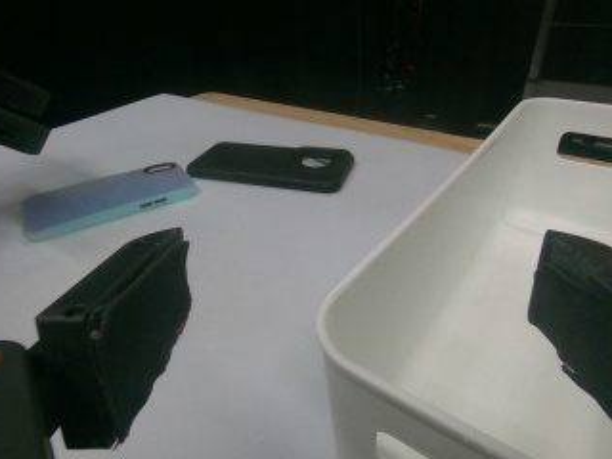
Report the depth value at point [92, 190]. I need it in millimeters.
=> Roughly 398 mm.
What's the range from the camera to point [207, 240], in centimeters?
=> About 33.3 cm.
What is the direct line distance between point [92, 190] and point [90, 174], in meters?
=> Looks like 0.059 m.
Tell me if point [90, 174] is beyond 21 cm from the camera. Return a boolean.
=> true
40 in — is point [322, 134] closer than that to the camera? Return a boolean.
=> true
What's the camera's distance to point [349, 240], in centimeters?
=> Looks like 32.2 cm.
